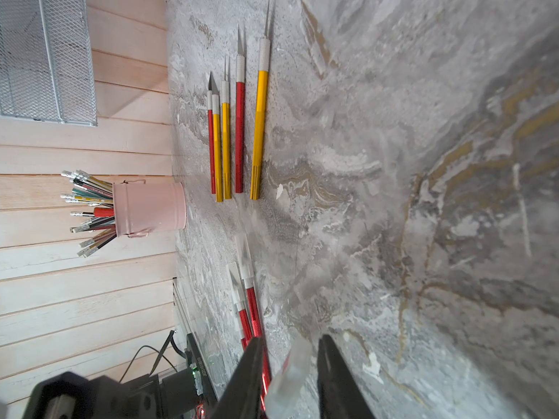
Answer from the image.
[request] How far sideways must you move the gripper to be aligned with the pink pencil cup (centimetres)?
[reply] 26.5 centimeters left, roughly.
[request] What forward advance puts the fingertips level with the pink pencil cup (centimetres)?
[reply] 33.4 centimeters in the pointing direction.
